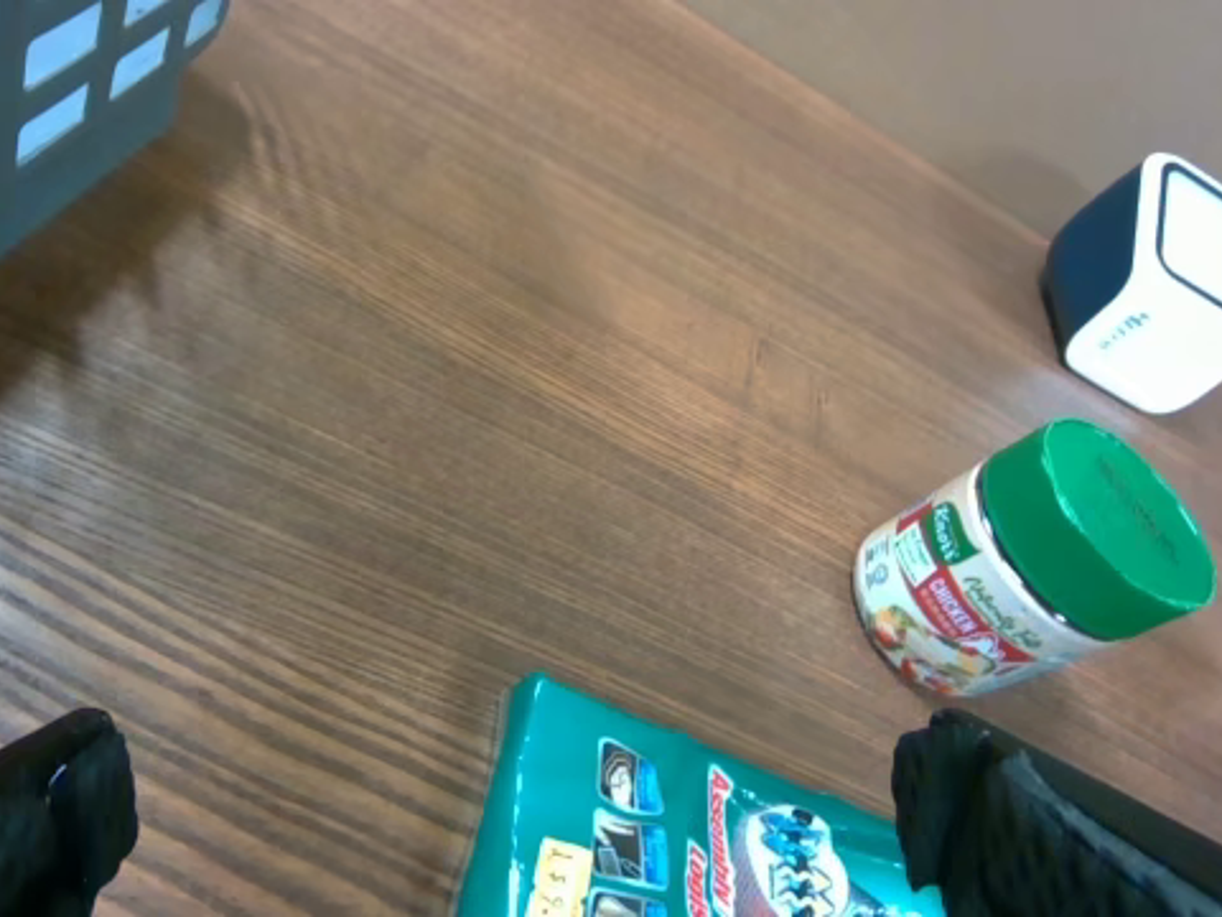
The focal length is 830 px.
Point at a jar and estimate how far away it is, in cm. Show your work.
Position in the image: (1042, 561)
Opposite edges: (982, 464), (1067, 660)
Size in pixels = √((1067 − 982)² + (660 − 464)²) = 214 px
True size ≈ 6.3 cm
Depth = focal length × true size / size in pixels = 830 × 6.3 / 214 = 24.4 cm
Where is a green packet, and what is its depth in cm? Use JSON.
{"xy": [640, 826], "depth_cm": 19.5}
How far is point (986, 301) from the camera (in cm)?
47.8
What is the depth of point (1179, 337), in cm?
44.6
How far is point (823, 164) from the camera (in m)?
0.485
